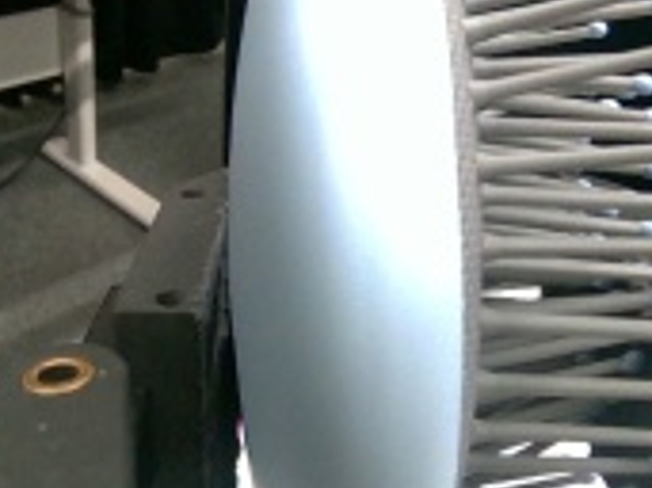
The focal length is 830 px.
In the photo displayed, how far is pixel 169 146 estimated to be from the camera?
1.966 m

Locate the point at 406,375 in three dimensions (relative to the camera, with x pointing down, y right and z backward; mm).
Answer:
(10, 6, -65)

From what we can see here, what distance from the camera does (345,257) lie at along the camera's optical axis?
6.3 cm

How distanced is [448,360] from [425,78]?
0.074 feet

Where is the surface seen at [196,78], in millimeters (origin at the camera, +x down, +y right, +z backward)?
(-471, -366, -2306)

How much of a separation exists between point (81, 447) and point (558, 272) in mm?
49

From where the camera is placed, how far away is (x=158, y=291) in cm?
8.4

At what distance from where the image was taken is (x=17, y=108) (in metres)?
2.053

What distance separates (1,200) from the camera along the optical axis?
1.724 m

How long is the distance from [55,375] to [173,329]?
0.011 m

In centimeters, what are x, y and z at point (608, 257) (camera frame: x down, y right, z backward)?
(0.1, 2.9, -8.4)

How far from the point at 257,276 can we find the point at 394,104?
0.060 ft

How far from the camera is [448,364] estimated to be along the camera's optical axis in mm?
66

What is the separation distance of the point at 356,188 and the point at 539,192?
1.26 inches

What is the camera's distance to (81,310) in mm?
1477

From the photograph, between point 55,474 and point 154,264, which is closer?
point 55,474

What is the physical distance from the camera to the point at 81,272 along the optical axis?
1561mm

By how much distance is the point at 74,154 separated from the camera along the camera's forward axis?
1790 mm
